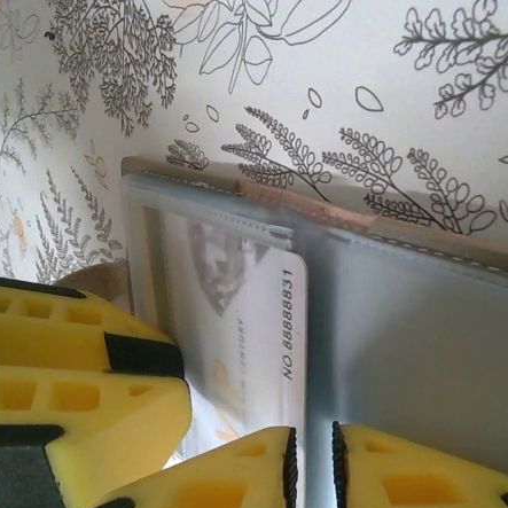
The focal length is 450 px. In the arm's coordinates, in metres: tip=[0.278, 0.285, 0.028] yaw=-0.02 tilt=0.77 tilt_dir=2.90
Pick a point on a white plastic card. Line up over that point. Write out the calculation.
White plastic card: at (260, 344)
Where the gripper would land: (338, 428)
Gap right in the image ≈ -0.021 m
Gap up in the image ≈ 0.016 m
Image right, in the arm's axes = (cos(yaw), sin(yaw)) = (cos(-0.02), sin(-0.02)) = (1.000, -0.020)
Image up, in the arm's axes = (-sin(yaw), cos(yaw)) = (0.020, 1.000)
Move = gap right × image right + gap up × image up = -0.021 × (1.000, -0.020) + 0.016 × (0.020, 1.000) = (-0.021, 0.016) m
Target = tip + move = (0.278, 0.285) + (-0.021, 0.016) = (0.257, 0.301) m
Length of the move = √((-0.021)² + 0.016²) = 0.026 m
Lined up to begin with (within 0.02 m)? 0.026 ≥ 0.02, so no
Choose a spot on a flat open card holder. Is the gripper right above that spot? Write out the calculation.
Flat open card holder: at (477, 344)
Where the gripper would land: (338, 428)
Gap right in the image ≈ 0.028 m
Gap up in the image ≈ 0.030 m
Image right, in the arm's axes = (cos(yaw), sin(yaw)) = (cos(-0.02), sin(-0.02)) = (1.000, -0.020)
Image up, in the arm's axes = (-sin(yaw), cos(yaw)) = (0.020, 1.000)
Move = gap right × image right + gap up × image up = 0.028 × (1.000, -0.020) + 0.030 × (0.020, 1.000) = (0.029, 0.029) m
Target = tip + move = (0.278, 0.285) + (0.029, 0.029) = (0.307, 0.314) m
Length of the move = √(0.029² + 0.029²) = 0.041 m
Lined up (within 0.02 m)? 0.041 ≥ 0.02, so no
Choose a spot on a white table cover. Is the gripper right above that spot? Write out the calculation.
White table cover: at (455, 93)
Where the gripper would land: (338, 428)
Gap right in the image ≈ 0.019 m
Gap up in the image ≈ 0.068 m
Image right, in the arm's axes = (cos(yaw), sin(yaw)) = (cos(-0.02), sin(-0.02)) = (1.000, -0.020)
Image up, in the arm's axes = (-sin(yaw), cos(yaw)) = (0.020, 1.000)
Move = gap right × image right + gap up × image up = 0.019 × (1.000, -0.020) + 0.068 × (0.020, 1.000) = (0.020, 0.068) m
Target = tip + move = (0.278, 0.285) + (0.020, 0.068) = (0.298, 0.353) m
Length of the move = √(0.020² + 0.068²) = 0.071 m
Lined up (within 0.02 m)? 0.071 ≥ 0.02, so no
